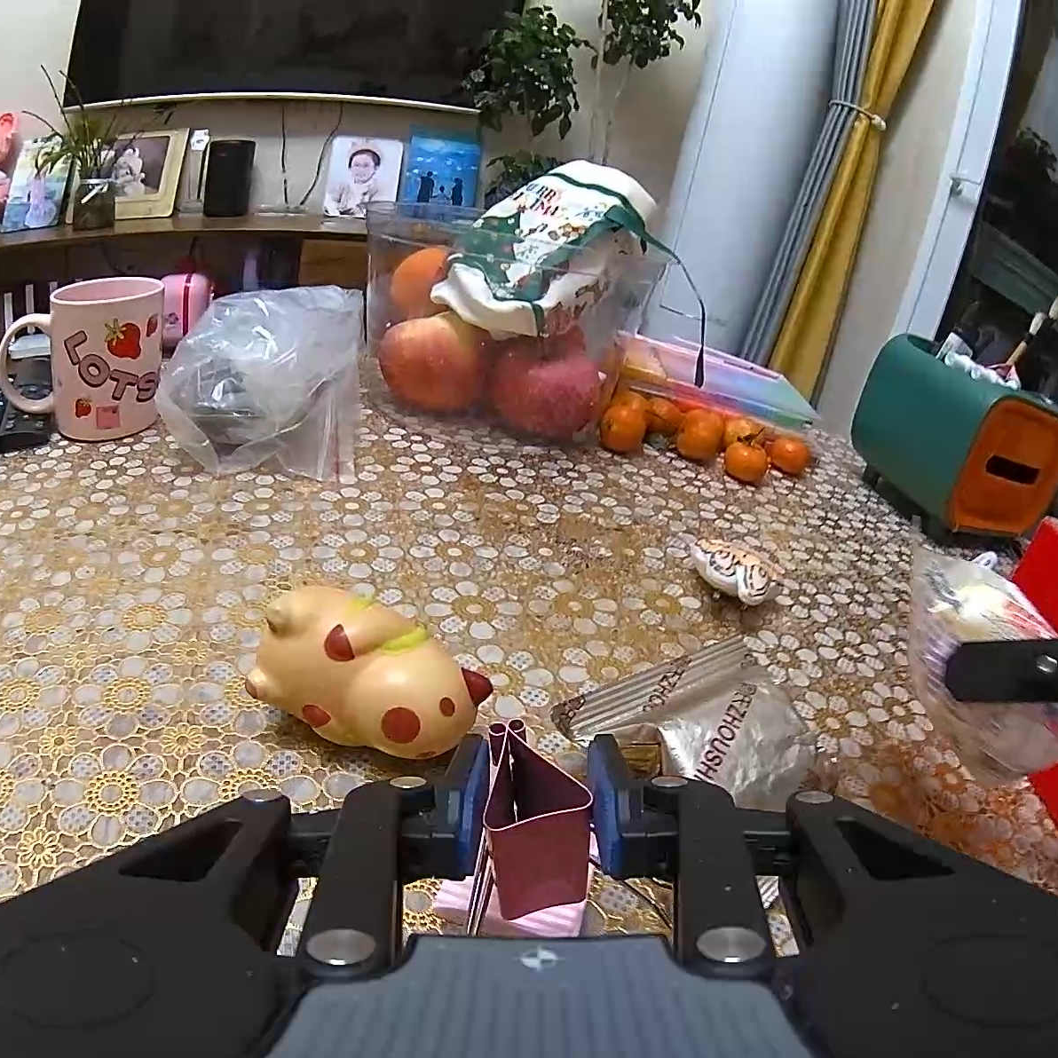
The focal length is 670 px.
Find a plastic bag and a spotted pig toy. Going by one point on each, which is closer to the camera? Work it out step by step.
Plastic bag: at (260, 390), depth ≈ 34.5 cm
Spotted pig toy: at (366, 674), depth ≈ 19.9 cm
Compare the depths: 19.9 < 34.5
Closer to the camera: spotted pig toy
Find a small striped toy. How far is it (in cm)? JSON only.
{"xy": [736, 572], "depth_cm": 32.4}
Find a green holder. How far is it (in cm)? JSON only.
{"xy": [962, 453], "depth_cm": 43.9}
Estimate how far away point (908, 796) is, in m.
0.25
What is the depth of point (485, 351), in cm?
43.7
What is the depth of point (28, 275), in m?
1.18
